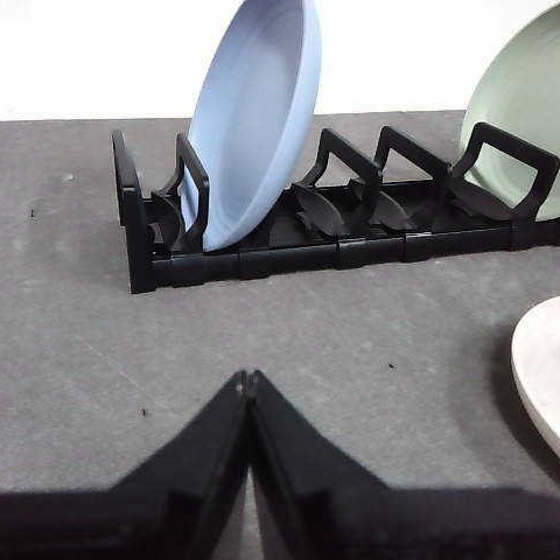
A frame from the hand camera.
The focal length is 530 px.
The along-axis distance from the fingertips to the plate near <251, 123> works out to 31.5 centimeters.
Seen from the wrist camera, the plate near <251, 123> is offset from the fingertips by 0.3 centimeters to the right.
In the wrist camera image, pointing straight at the plate near <251, 123> requires the gripper to move up.
